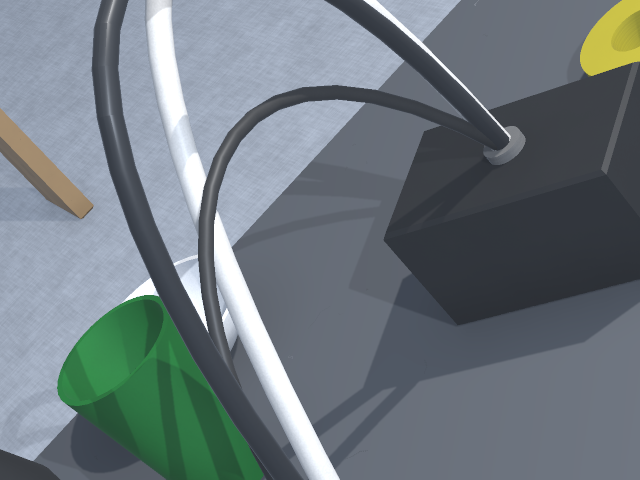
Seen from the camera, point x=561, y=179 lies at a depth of 929 millimetres.
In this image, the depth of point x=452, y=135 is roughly 1013 millimetres.
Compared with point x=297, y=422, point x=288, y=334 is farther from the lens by 286 millimetres.
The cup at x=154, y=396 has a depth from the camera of 990 millimetres.
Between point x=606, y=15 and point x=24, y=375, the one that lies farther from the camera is point x=24, y=375.
